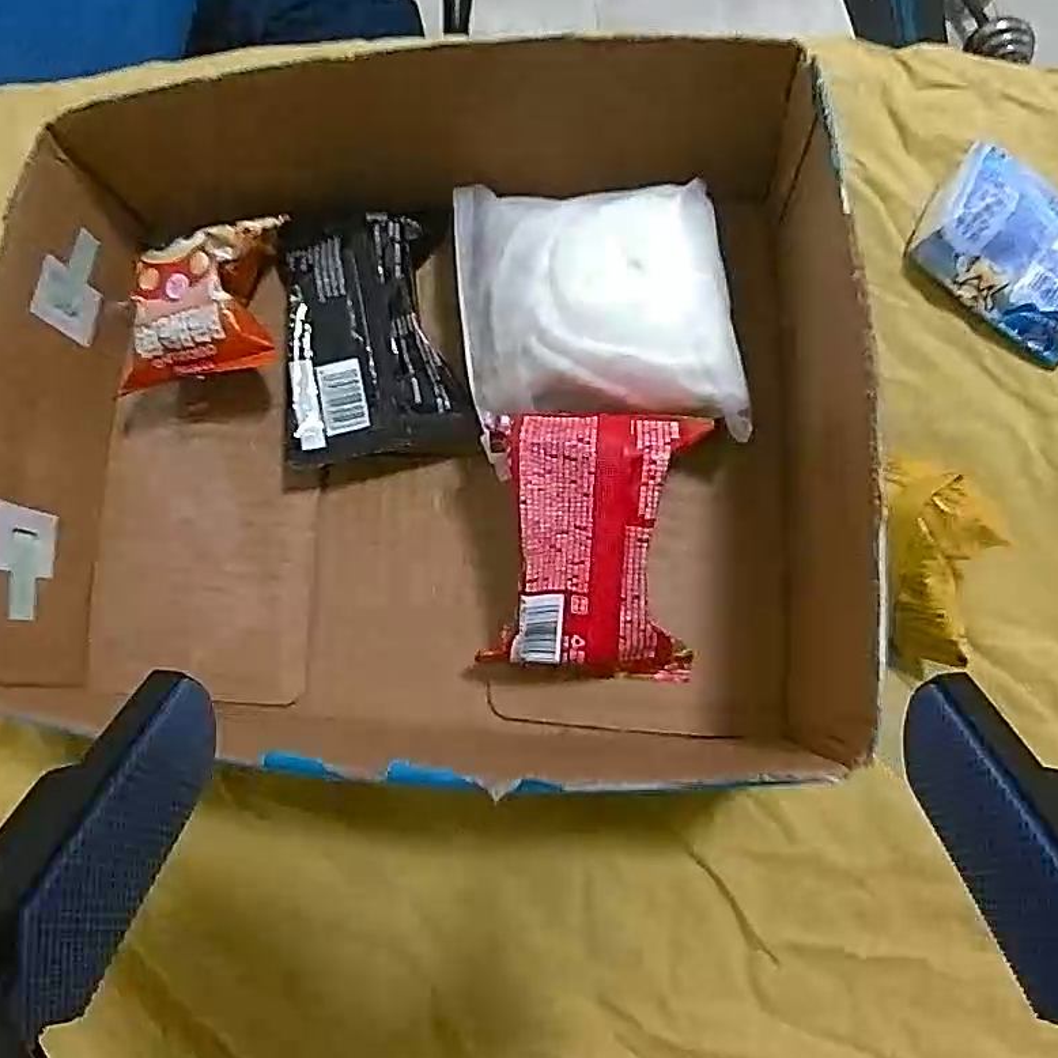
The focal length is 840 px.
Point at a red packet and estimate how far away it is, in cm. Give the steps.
Pixel: (588, 528)
Edges: (582, 675), (606, 413)
Span in pixels = sqrt((606 - 582)^2 + (675 - 413)^2) = 263 px
Real span: about 9.8 cm
Depth = focal length * real span / span in pixels = 840 * 9.8 / 263 = 31.3 cm
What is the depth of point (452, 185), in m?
0.376
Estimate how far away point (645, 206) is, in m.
0.316
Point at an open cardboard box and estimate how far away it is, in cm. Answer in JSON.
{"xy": [832, 404], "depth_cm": 28.1}
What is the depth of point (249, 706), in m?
0.341
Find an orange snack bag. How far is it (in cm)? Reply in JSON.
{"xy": [186, 317], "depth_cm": 33.6}
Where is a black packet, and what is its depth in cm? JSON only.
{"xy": [361, 350], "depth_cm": 36.0}
